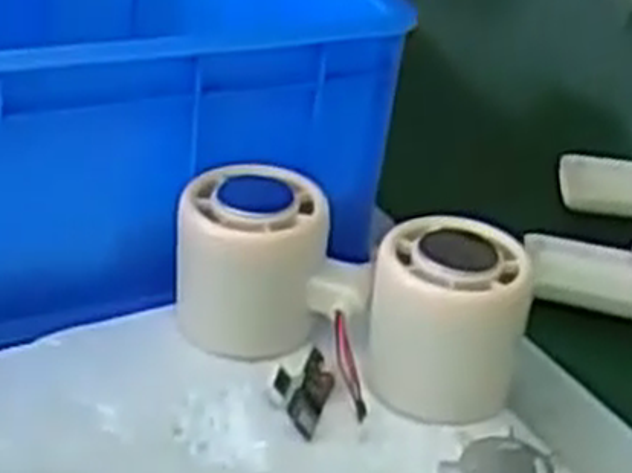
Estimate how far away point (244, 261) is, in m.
0.45
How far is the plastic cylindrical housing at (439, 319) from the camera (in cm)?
44.3
